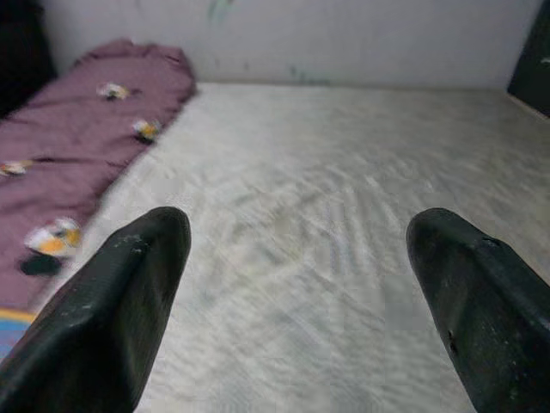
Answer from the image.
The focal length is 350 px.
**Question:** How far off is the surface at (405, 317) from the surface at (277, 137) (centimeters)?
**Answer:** Going straight from the surface at (277, 137) to the surface at (405, 317) covers 60.6cm.

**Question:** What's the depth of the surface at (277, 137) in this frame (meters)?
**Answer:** The distance between the lens and the surface at (277, 137) is 0.955m.

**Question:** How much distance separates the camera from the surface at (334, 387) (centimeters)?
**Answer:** The surface at (334, 387) sits 40.9cm from the camera.

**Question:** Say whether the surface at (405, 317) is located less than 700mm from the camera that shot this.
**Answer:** yes

